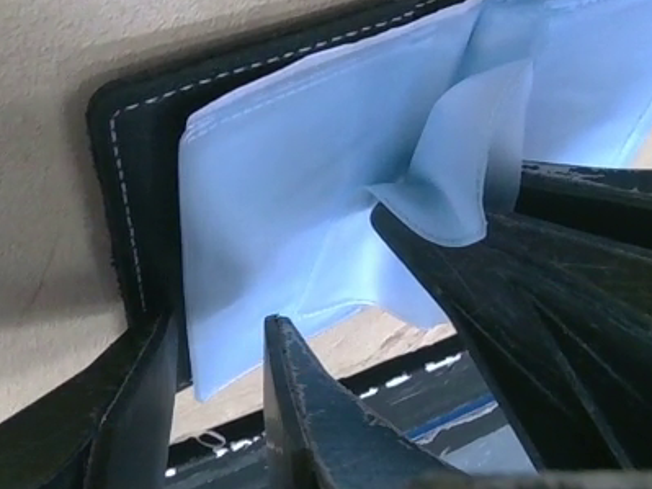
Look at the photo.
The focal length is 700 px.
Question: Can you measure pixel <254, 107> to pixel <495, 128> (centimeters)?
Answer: It comes to 5.2 centimeters.

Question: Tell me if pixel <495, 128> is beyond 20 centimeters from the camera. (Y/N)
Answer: N

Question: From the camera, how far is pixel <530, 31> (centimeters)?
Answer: 13.7 centimeters, roughly.

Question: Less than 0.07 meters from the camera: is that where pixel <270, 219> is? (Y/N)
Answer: N

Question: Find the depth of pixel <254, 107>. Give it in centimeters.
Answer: It's 11.5 centimeters away.

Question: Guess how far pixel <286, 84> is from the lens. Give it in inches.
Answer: Pixel <286, 84> sits about 4.6 inches away.

